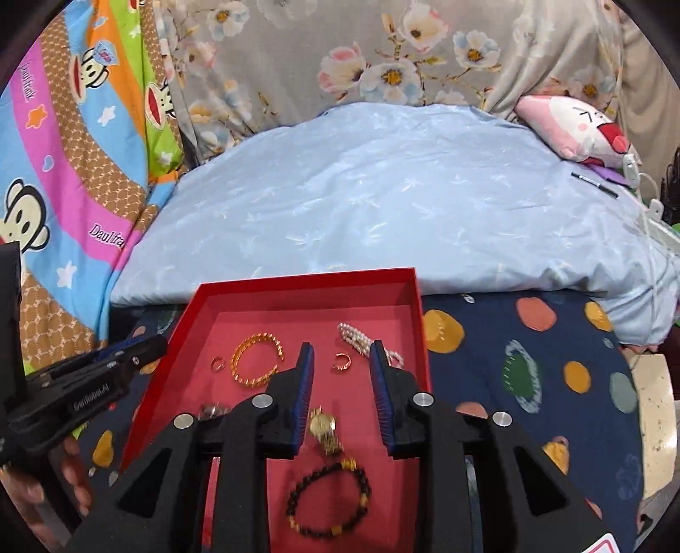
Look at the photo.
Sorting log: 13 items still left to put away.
What is the distance between the camera and the point at (522,331)? Use a full sentence.
The range from the camera to the point at (522,331) is 21.1 cm.
Would the gold watch located at (322,425) be more than 8 cm from the camera in this shot?
yes
Find the depth of the point at (366,438). Use a full sentence.
Measured from the camera, the point at (366,438) is 17.9 cm away.
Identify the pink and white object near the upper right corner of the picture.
It is a small cushion with a cartoon face.
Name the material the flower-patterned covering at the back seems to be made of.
Fabric
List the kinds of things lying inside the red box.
Bracelets, rings and a watch
Please give distance of the gold watch located at (322,425) from the point at (490,333). Use a full sentence.
A string stretched from the gold watch located at (322,425) to the point at (490,333) would measure 17.2 cm.
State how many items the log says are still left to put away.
There are 13 items still left to put away.
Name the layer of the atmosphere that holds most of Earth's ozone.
Most of Earth's ozone is in the stratosphere.
